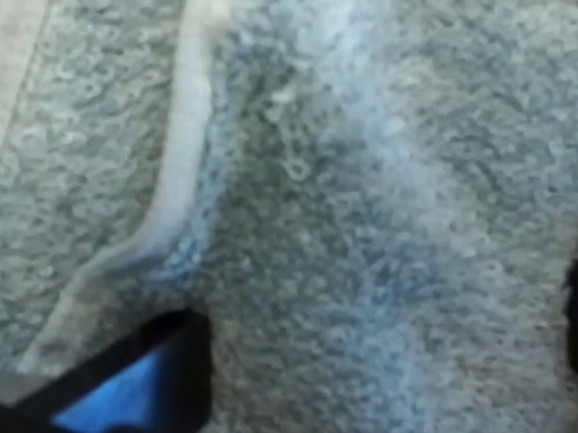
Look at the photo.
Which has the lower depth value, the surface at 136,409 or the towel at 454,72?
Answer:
The surface at 136,409 is nearer the lens.
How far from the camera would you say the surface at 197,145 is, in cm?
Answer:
The depth is 12.4 cm.
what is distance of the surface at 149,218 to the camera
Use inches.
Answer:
Estimated at 4.9 in.
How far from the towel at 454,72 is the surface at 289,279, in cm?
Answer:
Best guess: 4.7 cm.
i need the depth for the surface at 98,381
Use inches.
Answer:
4.2 in.
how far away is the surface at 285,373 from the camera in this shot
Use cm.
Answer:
Estimated at 13.6 cm.
